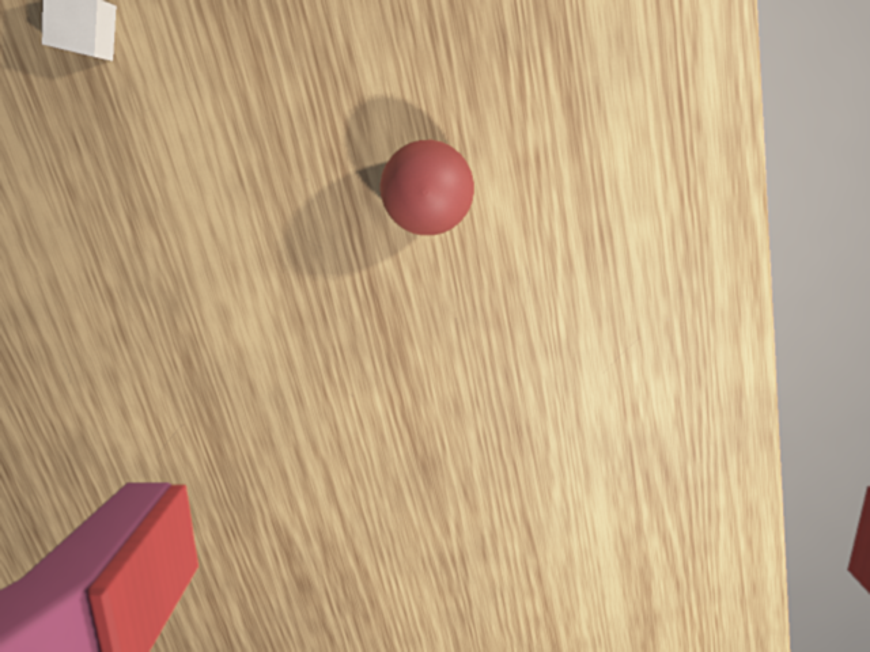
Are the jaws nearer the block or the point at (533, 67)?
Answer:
The point at (533, 67)
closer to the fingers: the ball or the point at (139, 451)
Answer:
The ball
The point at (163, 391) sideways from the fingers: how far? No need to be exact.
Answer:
Left 8 inches
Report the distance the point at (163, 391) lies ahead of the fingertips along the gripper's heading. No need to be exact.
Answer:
11 inches
